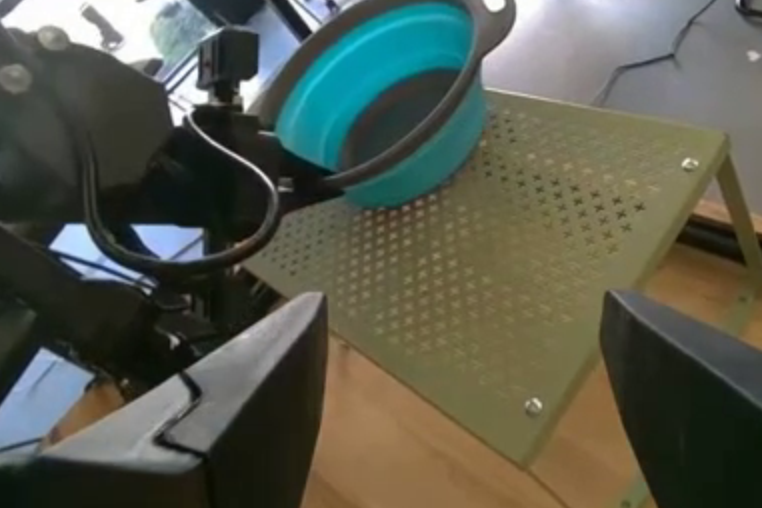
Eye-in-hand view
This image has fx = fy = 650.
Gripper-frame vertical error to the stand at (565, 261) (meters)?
Down by 0.115 m
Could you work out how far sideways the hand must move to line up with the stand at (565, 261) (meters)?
Right by 0.079 m
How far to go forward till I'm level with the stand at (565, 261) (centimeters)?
25.7 cm
